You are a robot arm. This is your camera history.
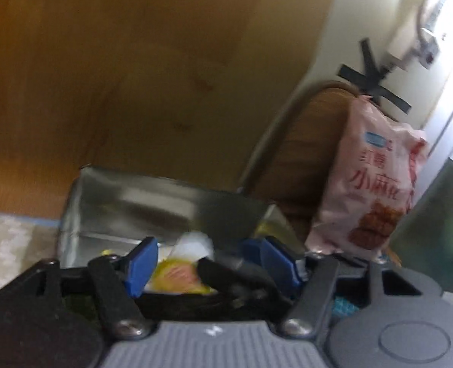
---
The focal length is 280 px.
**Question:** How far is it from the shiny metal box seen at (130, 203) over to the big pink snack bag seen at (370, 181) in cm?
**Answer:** 30.7 centimeters

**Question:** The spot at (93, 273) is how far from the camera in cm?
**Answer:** 8.6 centimeters

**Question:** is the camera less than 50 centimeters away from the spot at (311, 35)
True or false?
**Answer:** true

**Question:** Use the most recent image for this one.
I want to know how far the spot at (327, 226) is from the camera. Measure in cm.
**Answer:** 38.8 centimeters

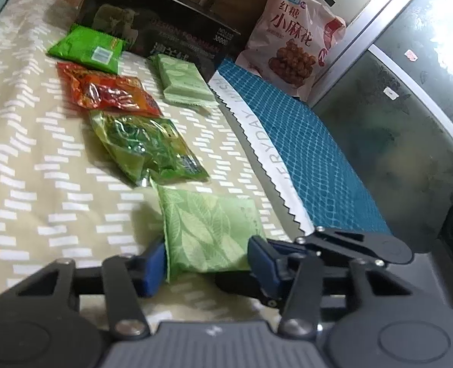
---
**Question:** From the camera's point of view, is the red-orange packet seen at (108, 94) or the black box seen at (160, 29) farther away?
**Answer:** the black box

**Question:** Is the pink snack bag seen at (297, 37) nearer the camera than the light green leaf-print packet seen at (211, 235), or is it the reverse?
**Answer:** the light green leaf-print packet

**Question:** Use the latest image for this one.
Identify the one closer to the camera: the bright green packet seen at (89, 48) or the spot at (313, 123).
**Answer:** the bright green packet seen at (89, 48)

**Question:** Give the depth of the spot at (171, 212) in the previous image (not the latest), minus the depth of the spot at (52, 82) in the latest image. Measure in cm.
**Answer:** 8.3 centimeters

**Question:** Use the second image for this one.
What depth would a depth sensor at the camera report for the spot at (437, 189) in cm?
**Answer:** 52.0 centimeters

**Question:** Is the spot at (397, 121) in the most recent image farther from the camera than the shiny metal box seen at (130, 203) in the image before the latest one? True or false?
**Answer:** true

